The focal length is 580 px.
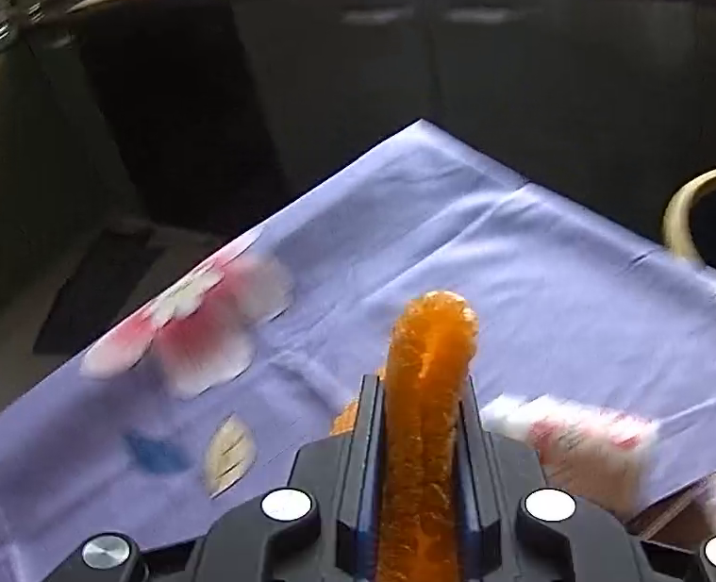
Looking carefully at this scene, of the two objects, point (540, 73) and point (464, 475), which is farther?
point (540, 73)

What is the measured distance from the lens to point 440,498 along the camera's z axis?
3.69 inches

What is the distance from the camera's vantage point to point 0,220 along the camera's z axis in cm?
151.1

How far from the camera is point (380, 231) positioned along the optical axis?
1.463ft

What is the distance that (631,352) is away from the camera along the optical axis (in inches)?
12.85

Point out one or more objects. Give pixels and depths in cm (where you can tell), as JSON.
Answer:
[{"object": "orange foam net", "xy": [425, 390]}, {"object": "worktop", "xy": [560, 276], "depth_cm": 38.1}]

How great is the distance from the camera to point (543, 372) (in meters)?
0.332

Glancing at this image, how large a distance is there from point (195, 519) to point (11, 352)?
160.2cm

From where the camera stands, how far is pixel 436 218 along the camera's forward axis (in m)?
0.446

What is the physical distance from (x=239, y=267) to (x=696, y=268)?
328 millimetres

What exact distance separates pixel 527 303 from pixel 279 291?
176 millimetres

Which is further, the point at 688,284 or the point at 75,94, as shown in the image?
the point at 75,94

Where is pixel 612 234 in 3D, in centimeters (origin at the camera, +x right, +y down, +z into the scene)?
(18.4, -4.0, 39.2)

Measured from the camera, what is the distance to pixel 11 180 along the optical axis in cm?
151.1

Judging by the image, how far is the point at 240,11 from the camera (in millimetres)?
983

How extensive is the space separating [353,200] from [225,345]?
15.5cm

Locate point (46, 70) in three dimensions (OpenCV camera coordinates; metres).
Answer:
(-0.948, -0.634, 1.465)
